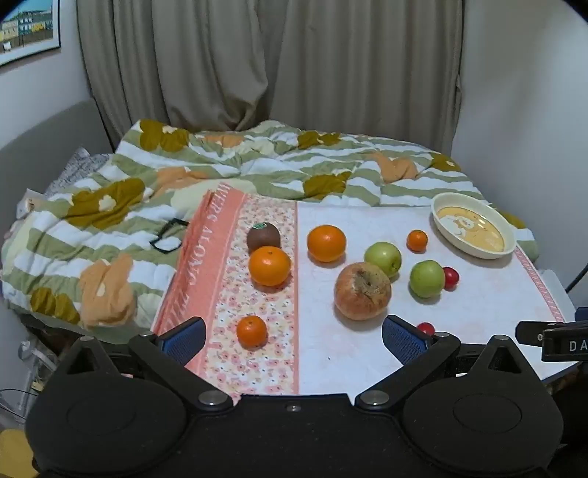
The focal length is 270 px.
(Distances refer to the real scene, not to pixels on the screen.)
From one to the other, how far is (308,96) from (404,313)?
142.3cm

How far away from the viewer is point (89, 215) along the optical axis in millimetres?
755

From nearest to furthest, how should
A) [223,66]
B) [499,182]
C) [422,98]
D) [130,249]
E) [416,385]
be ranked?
[416,385]
[130,249]
[499,182]
[223,66]
[422,98]

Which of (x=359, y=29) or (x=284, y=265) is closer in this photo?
(x=284, y=265)

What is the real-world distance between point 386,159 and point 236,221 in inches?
31.99

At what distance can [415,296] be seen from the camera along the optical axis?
0.37 m

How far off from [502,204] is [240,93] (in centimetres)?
138.9

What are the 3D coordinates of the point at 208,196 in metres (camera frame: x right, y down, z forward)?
(-0.168, -0.118, 0.512)

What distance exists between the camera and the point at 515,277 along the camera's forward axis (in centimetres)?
38.8

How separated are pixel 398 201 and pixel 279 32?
1067 mm

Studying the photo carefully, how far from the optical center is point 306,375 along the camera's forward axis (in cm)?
28.7

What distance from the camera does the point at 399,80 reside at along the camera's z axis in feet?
4.05

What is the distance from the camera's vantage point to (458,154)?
1298 millimetres

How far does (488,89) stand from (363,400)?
1.52 metres

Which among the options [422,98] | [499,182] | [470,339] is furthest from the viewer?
[422,98]

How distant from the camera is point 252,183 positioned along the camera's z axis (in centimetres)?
88.2

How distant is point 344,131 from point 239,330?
4.913 ft

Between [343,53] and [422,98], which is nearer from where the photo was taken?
[343,53]

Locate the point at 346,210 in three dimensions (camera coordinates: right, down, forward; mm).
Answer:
(101, -89, 522)

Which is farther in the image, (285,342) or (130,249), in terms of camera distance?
(130,249)

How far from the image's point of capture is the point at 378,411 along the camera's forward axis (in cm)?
5.8

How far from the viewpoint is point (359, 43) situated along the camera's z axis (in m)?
1.10

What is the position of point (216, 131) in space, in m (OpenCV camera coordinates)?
(-0.439, -0.702, 1.382)
